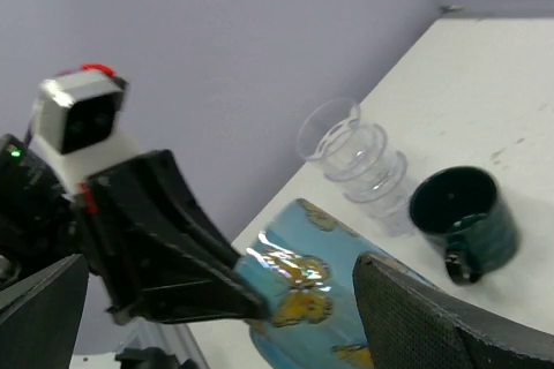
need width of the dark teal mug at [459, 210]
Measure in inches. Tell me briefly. 3.1 in, roughly.
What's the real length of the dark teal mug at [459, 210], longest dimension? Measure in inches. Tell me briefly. Looks like 4.5 in.
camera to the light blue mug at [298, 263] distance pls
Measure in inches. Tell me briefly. About 9.3 in from the camera.
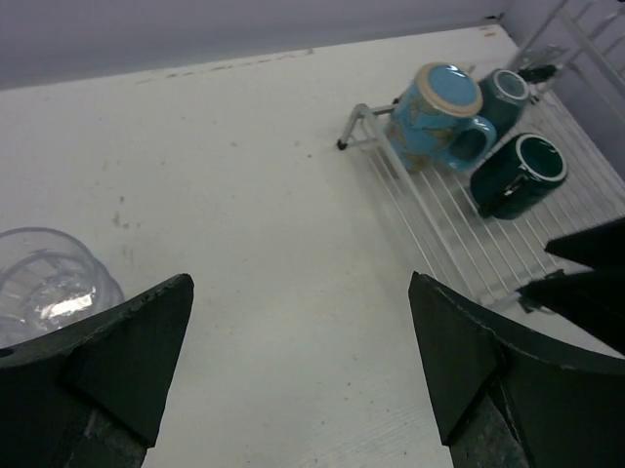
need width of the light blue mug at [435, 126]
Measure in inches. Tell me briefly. 4.6 in, roughly.
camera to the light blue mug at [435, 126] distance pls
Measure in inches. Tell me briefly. About 17.3 in from the camera.
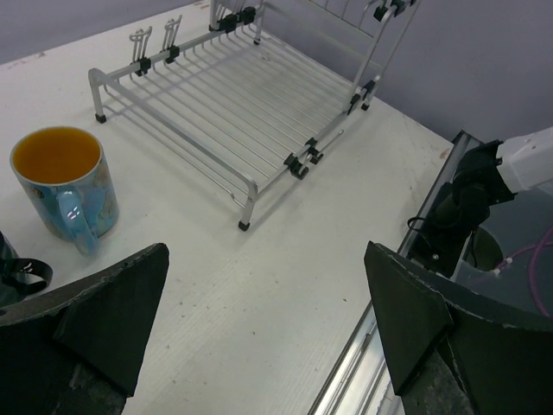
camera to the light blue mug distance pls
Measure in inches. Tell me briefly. About 14.8 in from the camera.
